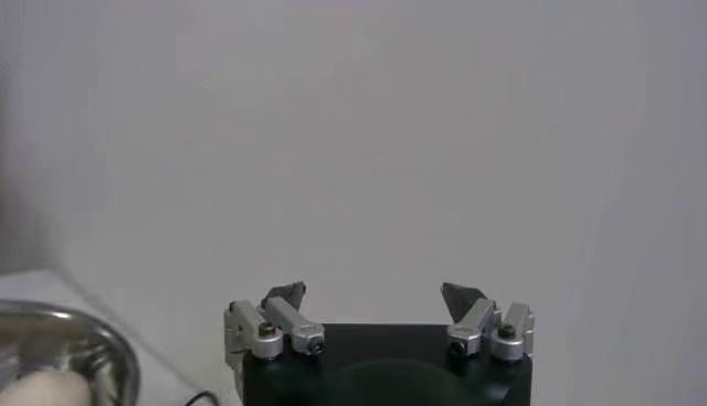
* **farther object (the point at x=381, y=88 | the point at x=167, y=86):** point at x=167, y=86
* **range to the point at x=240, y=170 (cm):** 54.1
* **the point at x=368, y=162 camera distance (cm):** 43.7
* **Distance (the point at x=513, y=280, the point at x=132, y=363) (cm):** 38.1
